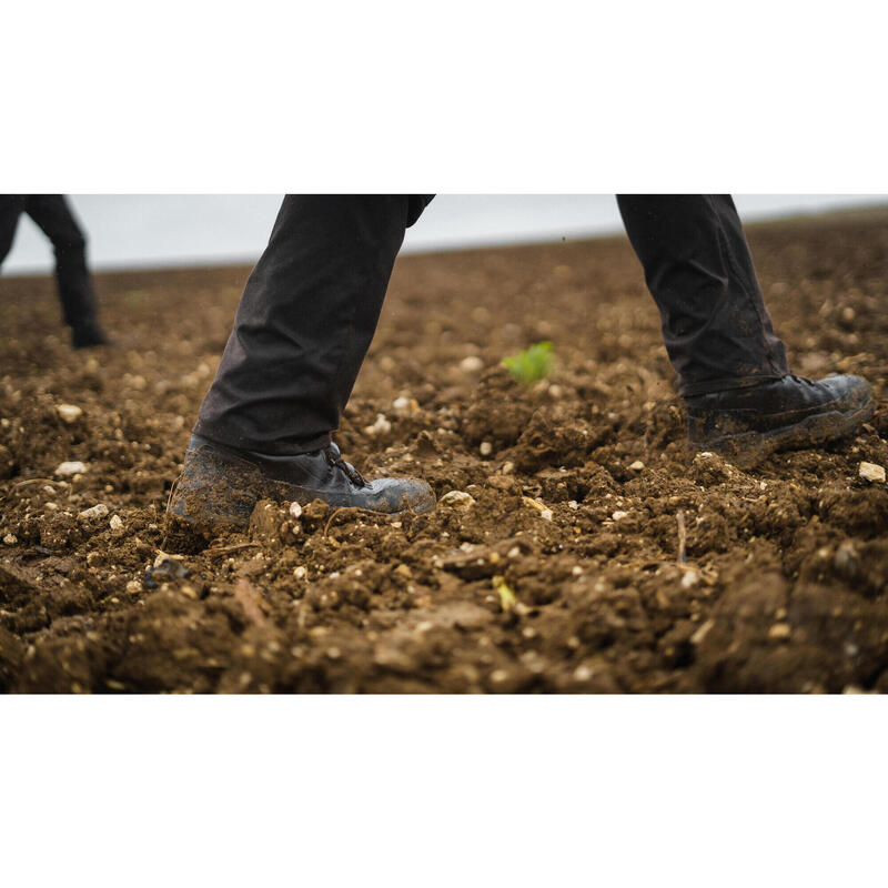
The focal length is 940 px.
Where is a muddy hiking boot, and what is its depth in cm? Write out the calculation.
Position in the image: (279, 480)
Edge pixels: (174, 488), (427, 486)
Apparent span = √((427 - 174)² + (488 - 486)²) = 253 px
Real span ≈ 29.5 cm
Depth = focal length × real span / apparent span = 940 × 29.5 / 253 = 109.6 cm
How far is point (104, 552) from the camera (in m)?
1.099
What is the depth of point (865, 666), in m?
0.835
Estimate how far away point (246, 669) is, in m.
0.854
